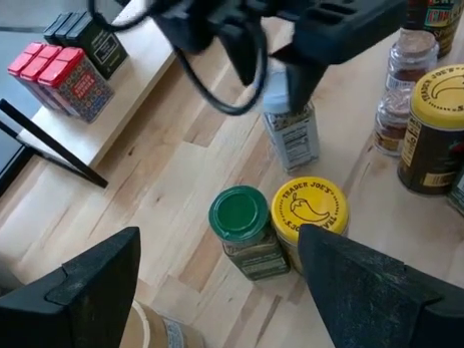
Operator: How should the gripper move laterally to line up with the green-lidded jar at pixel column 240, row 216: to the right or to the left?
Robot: right
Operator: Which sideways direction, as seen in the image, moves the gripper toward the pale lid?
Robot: right
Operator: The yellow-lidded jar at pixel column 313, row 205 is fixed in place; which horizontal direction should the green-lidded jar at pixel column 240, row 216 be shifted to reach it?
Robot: right
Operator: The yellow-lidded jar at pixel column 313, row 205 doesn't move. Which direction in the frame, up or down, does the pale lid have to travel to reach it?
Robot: down
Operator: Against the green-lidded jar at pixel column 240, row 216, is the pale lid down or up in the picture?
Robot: up
